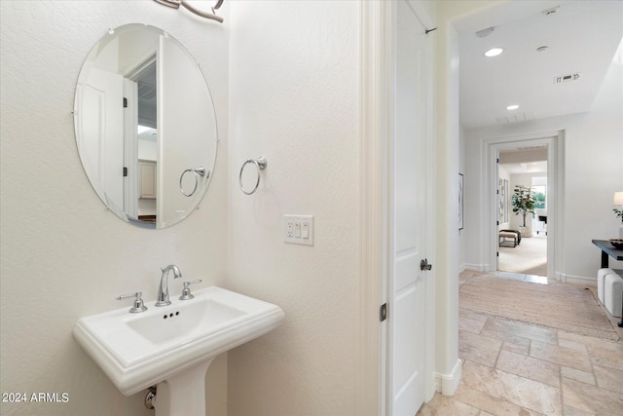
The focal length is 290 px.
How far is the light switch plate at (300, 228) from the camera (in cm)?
124.2
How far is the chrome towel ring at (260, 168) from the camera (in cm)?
138.8
